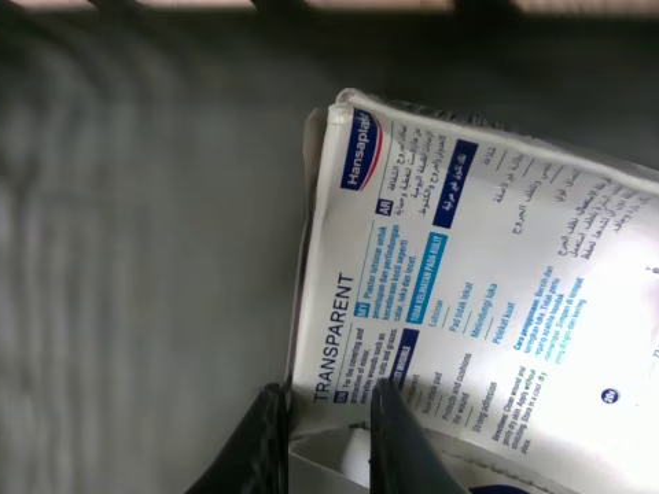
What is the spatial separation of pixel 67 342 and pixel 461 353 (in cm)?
11.8

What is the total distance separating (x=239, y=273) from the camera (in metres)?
0.12

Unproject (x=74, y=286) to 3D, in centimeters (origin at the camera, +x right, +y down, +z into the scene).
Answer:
(-7.6, 1.2, 13.3)

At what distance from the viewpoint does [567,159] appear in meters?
0.09

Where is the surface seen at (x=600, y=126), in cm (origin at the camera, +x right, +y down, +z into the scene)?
(5.4, -2.4, 8.7)

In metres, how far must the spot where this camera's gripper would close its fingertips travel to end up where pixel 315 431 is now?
0.01

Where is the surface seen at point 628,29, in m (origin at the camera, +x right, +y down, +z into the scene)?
(0.057, -0.041, 0.083)

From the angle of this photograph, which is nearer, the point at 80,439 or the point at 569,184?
the point at 569,184

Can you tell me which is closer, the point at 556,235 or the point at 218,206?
the point at 556,235

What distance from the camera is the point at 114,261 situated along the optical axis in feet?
0.42

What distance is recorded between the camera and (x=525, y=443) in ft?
0.32

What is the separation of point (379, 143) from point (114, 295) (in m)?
0.09

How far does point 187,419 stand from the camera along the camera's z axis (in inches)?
5.15

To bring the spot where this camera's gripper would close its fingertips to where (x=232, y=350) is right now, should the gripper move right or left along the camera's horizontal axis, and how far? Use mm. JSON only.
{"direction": "left", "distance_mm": 26}

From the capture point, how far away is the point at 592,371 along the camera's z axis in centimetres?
9.4

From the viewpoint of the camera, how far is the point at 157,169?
11.8 centimetres

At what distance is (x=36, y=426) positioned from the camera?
0.488ft

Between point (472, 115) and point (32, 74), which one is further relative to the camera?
point (32, 74)

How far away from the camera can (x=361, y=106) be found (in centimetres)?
8.9

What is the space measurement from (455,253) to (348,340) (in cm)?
3.0

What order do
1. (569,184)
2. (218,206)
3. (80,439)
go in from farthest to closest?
(80,439), (218,206), (569,184)

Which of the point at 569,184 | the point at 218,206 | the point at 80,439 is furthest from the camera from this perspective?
the point at 80,439

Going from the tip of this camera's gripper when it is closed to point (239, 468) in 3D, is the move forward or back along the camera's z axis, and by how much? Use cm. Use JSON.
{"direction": "back", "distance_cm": 3.2}

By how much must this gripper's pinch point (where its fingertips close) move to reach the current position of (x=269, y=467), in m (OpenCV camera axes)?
(-0.010, 0.005, -0.017)

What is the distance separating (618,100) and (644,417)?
6.6cm

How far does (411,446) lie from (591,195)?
0.06 meters

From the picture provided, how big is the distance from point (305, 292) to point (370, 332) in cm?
1.7
